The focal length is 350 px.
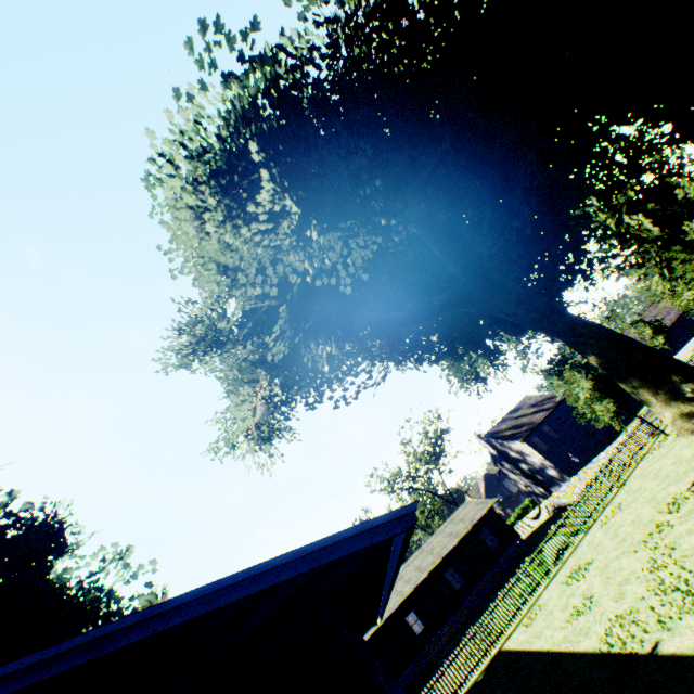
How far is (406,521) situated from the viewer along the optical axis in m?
3.68

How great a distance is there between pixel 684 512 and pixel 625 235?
923cm

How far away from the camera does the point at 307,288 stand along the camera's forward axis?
62.2 feet

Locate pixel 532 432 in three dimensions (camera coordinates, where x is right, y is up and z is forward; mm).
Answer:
(24335, -11139, 45406)

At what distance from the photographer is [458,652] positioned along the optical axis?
674 inches

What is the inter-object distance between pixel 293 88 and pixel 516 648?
2874 cm

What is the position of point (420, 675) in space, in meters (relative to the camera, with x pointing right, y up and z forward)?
(6.11, -27.37, 28.95)

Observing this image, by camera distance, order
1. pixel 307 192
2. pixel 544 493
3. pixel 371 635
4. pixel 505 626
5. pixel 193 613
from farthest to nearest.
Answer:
pixel 544 493, pixel 371 635, pixel 505 626, pixel 307 192, pixel 193 613

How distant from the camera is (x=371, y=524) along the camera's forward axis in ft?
11.8

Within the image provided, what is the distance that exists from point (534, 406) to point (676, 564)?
45037 mm

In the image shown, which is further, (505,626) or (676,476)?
(505,626)

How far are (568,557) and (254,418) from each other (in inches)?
797

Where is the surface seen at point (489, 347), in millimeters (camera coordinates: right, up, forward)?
(11763, -45, 28625)

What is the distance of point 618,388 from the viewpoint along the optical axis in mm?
21984

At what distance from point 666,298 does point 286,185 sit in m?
53.5

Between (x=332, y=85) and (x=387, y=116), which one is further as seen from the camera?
(x=387, y=116)

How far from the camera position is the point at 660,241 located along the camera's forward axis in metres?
10.2

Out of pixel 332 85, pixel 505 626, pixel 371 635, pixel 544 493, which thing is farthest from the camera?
pixel 544 493

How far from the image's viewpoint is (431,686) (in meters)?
16.4

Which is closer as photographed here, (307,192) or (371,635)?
(307,192)

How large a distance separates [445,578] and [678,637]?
2849cm

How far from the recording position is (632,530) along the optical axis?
13.9 metres

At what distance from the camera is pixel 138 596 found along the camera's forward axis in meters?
20.0
